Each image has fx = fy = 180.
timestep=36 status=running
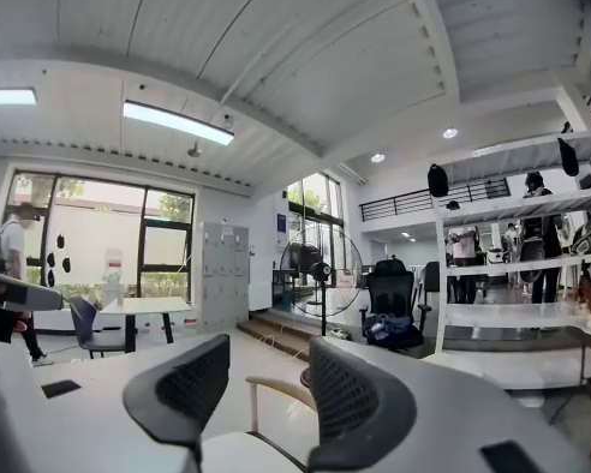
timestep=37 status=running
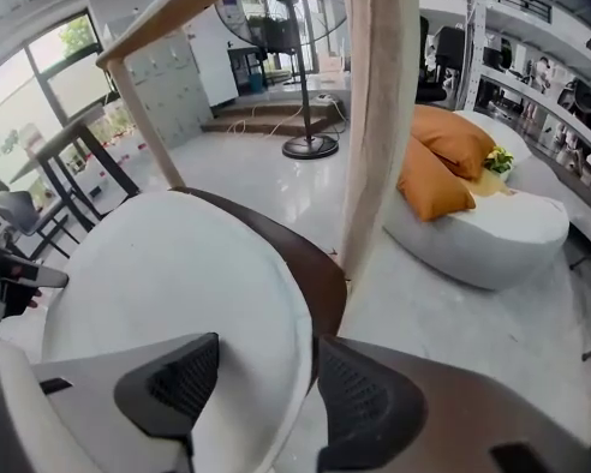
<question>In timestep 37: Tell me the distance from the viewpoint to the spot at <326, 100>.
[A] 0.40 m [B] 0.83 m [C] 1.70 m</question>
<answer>C</answer>
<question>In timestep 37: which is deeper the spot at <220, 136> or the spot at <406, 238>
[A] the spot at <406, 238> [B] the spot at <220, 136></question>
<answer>B</answer>
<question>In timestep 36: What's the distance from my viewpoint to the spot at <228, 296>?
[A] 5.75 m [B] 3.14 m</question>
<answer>B</answer>
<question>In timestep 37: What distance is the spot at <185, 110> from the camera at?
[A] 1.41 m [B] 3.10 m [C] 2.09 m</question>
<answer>C</answer>
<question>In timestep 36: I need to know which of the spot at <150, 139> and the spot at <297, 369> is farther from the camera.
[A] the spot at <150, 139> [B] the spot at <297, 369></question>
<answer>A</answer>
